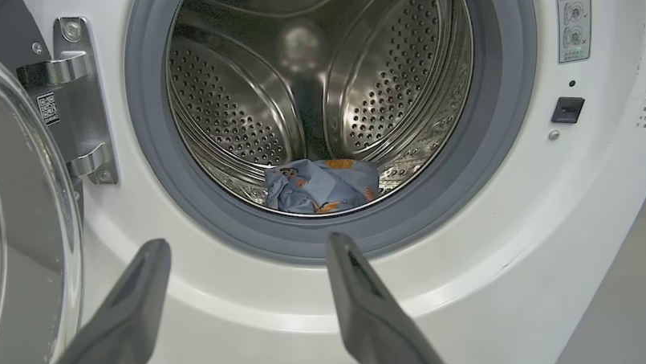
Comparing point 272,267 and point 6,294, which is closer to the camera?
point 6,294

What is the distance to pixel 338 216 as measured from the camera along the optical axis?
1.376ft

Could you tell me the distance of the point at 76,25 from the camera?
0.256 metres

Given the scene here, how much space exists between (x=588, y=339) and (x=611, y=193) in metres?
0.496

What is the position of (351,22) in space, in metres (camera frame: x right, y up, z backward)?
(0.041, 0.231, -0.587)

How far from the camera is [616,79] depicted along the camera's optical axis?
33.6cm

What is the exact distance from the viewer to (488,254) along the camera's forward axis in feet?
1.341

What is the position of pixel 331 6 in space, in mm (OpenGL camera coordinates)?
(12, 247, -567)

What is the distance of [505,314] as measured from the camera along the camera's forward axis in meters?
0.438

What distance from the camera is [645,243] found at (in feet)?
3.436

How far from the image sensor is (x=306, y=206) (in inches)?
19.95

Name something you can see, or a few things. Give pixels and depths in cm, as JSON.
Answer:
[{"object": "steel drum", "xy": [308, 56], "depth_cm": 60.7}]

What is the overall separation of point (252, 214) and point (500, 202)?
0.748 feet

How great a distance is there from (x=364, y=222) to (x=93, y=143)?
0.847 ft

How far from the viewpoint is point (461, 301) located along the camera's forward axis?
420 millimetres

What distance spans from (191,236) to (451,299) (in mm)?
262

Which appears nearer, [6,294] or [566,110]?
[6,294]

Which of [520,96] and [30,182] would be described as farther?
[520,96]
